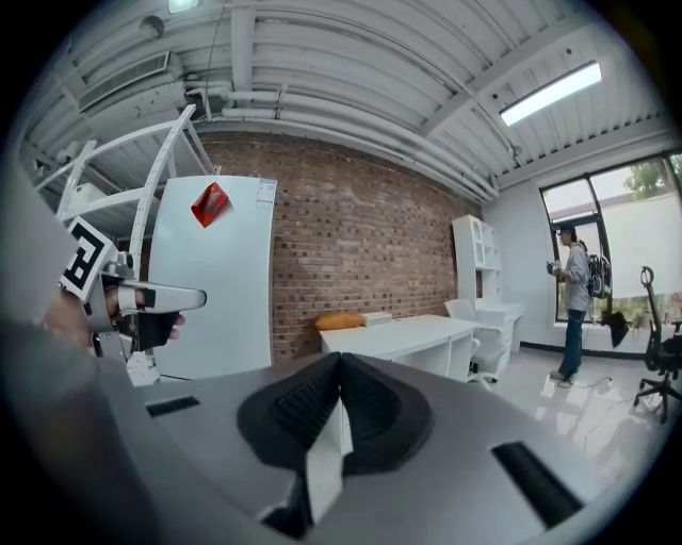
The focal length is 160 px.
Next, the distance between the surface at [437, 147] and the surface at [327, 258]. Reply in plain English.
Around 1.72 m.

How far is the surface at [339, 178] from me, looking through this camera? Reply in plain English.
About 1.41 m.

Estimate, in the real 3D scene, the distance from the surface at [250, 171] to the surface at [318, 223]. Reply in plain English.
I'd say 0.75 m.

The surface at [327, 258]: less than 0.59 m from camera?
no

How far into the scene is the surface at [437, 147], counting from the camera? Reply in plain English.
1.34 m or so.

how much farther is the surface at [436, 188] compared to the surface at [318, 223]
Reply in plain English.
About 0.61 m further away.

Distance of the surface at [452, 223] relative to the surface at [339, 178]? Reply in plain English.
About 1.71 m.

